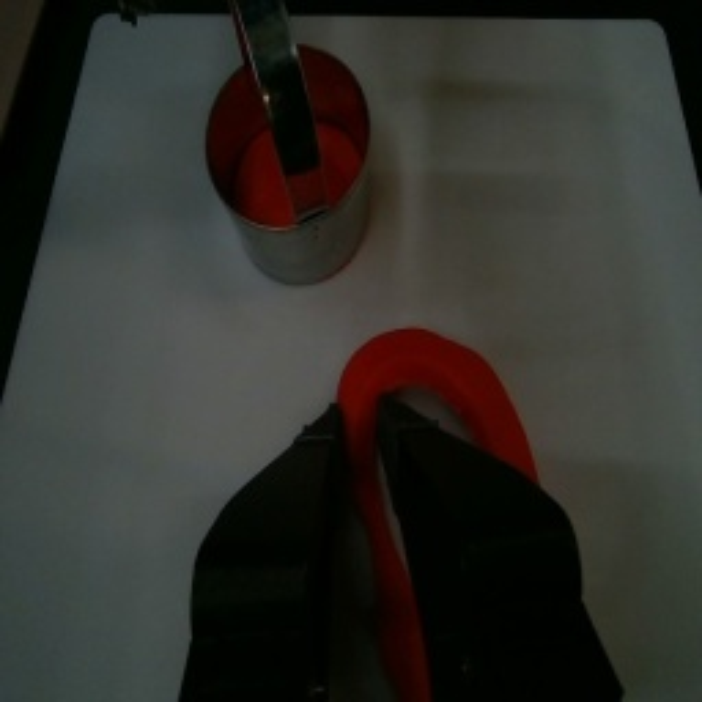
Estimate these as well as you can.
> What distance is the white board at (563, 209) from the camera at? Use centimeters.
17.3 centimeters
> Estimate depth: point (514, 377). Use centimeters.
15.5 centimeters
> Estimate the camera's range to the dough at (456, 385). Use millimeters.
142 millimeters
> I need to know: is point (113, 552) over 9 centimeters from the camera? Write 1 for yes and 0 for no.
1
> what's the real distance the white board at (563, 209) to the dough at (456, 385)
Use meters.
0.079 meters
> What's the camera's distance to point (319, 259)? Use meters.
0.156 meters
